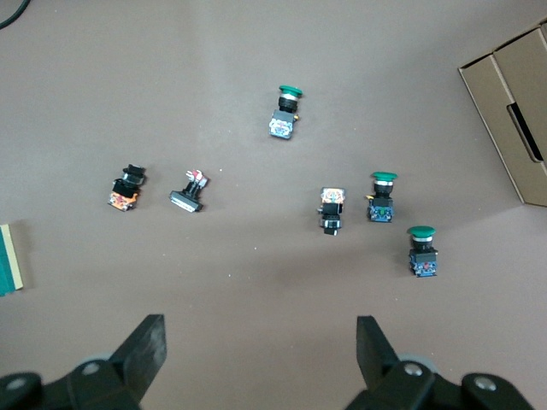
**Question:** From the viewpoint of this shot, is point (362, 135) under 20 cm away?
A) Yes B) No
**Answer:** B

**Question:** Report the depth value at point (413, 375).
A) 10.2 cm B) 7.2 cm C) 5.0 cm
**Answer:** A

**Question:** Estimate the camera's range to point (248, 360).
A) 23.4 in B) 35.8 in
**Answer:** A

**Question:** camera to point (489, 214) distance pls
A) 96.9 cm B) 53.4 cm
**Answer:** B

